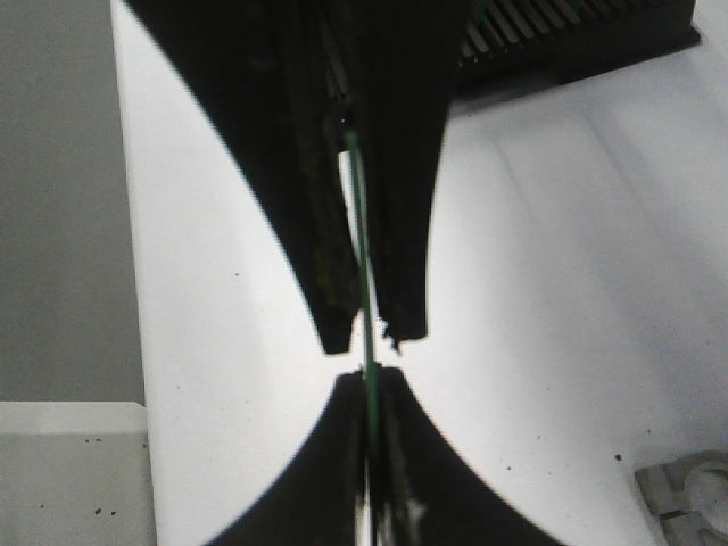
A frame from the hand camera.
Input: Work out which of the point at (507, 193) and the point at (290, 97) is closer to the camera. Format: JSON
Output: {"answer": "point at (290, 97)"}
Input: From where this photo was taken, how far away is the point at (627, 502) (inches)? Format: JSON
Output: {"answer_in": 9.6}
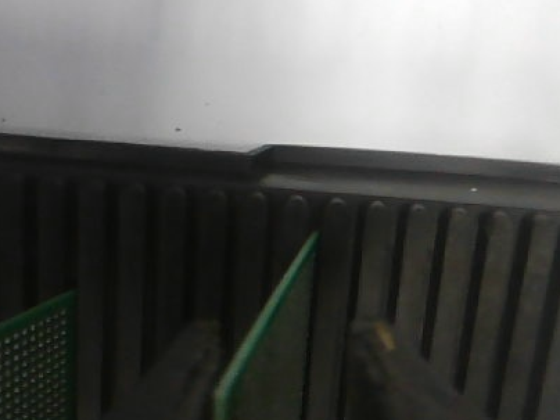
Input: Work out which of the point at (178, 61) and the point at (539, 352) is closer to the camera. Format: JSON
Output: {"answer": "point at (539, 352)"}
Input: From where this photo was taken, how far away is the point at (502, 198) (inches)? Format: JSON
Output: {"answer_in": 6.4}
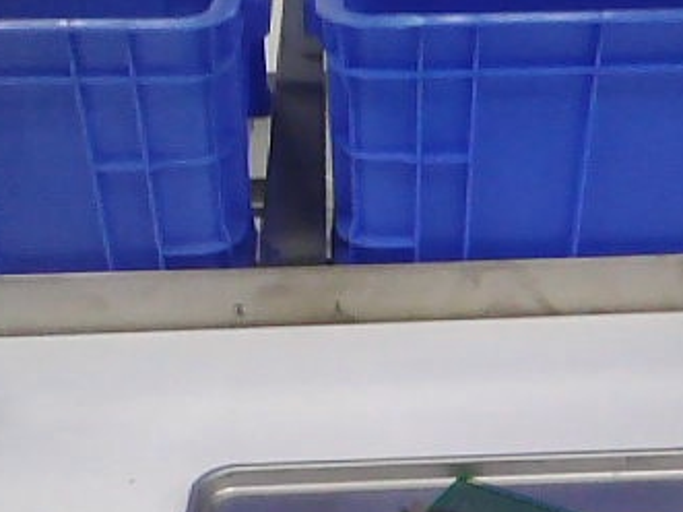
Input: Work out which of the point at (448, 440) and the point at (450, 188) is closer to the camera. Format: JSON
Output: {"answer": "point at (448, 440)"}
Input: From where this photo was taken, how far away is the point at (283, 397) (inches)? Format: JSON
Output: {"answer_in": 20.3}
